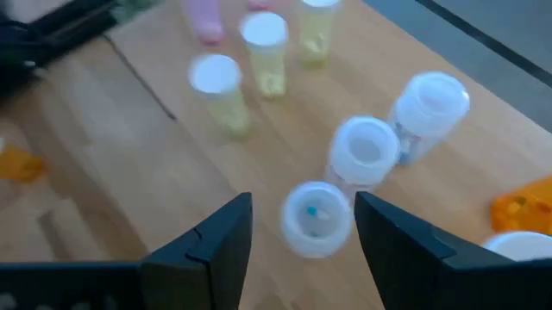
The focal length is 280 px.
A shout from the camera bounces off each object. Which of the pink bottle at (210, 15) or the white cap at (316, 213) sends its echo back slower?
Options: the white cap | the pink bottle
the pink bottle
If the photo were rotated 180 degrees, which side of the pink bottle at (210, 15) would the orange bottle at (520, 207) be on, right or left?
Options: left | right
left
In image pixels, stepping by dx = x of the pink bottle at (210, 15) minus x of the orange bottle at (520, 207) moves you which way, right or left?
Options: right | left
left
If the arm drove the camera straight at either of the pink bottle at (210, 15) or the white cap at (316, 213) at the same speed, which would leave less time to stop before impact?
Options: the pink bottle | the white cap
the white cap
